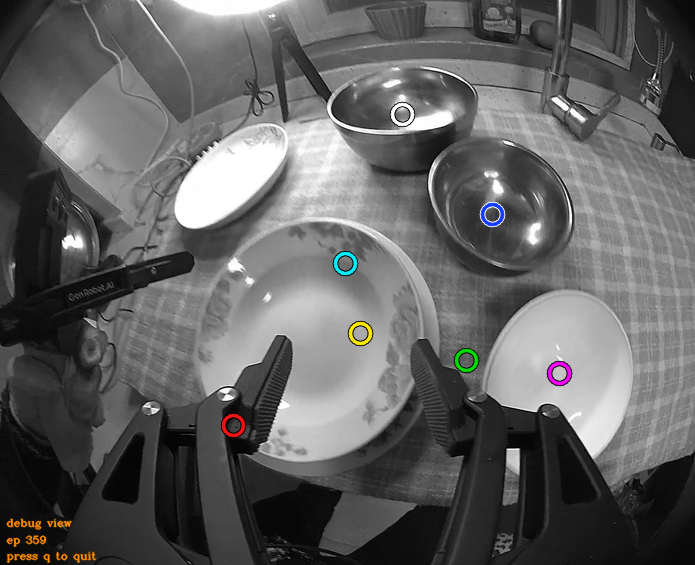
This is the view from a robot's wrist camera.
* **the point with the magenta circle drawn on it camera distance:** 132 millimetres
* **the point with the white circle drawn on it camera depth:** 263 millimetres
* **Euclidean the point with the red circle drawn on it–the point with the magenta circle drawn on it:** 191 millimetres
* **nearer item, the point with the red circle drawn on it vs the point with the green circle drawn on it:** the point with the red circle drawn on it
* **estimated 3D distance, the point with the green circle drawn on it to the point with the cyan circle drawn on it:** 118 millimetres
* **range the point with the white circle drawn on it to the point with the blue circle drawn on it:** 160 millimetres
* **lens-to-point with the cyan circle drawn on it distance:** 209 millimetres
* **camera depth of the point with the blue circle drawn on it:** 196 millimetres
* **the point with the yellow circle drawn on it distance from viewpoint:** 190 millimetres
